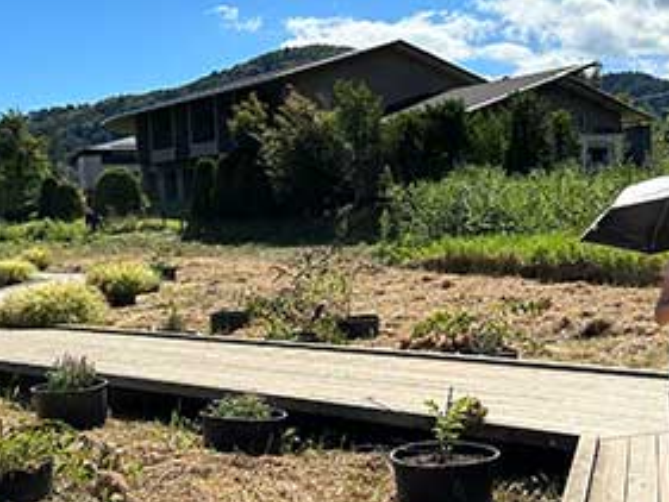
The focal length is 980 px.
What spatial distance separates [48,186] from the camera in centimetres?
3602

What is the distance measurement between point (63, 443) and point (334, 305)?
16.2 feet

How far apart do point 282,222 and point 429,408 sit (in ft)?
62.9

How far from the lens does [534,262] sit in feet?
40.7

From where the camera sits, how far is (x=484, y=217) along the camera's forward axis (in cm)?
1619

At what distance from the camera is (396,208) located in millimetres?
19001

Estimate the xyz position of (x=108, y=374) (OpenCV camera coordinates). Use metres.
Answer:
(-1.63, 0.90, 7.06)

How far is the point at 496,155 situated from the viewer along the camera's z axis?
72.8 feet

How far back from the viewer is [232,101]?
32839 mm

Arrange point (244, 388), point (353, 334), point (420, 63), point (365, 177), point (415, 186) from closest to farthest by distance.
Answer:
point (244, 388) → point (353, 334) → point (415, 186) → point (365, 177) → point (420, 63)

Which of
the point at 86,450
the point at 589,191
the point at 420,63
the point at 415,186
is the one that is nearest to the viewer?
the point at 86,450

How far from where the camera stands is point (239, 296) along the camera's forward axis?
39.4 ft

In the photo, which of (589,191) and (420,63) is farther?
(420,63)

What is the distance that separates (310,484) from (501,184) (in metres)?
12.8

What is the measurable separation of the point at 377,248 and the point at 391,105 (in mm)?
16369

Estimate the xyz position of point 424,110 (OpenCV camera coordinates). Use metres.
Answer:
(2.07, -3.20, 22.44)

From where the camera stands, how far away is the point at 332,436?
5.93 meters

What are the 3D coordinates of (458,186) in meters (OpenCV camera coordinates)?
(2.20, -1.13, 17.33)

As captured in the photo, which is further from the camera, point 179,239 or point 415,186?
point 179,239

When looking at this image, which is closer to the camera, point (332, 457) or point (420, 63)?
point (332, 457)

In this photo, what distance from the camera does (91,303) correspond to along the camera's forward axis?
10.9 m

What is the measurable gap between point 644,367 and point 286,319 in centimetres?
352

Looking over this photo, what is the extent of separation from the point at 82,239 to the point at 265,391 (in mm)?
21008
